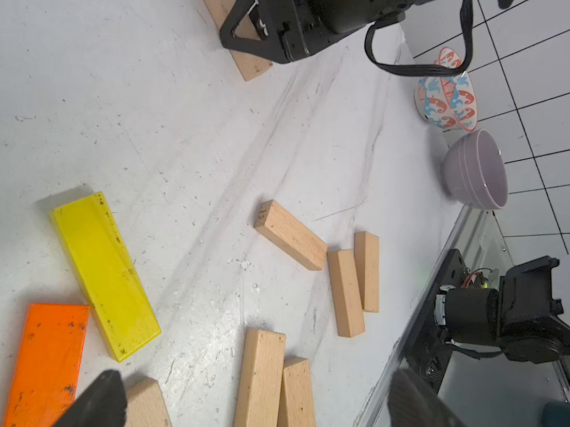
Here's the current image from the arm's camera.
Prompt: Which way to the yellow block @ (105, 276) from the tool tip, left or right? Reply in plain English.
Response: From what I can see, left.

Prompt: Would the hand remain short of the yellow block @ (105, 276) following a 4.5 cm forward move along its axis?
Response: yes

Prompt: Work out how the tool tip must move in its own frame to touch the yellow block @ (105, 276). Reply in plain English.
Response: The gripper should go 8.2 cm left, 4.5 cm down and 9.4 cm forward.

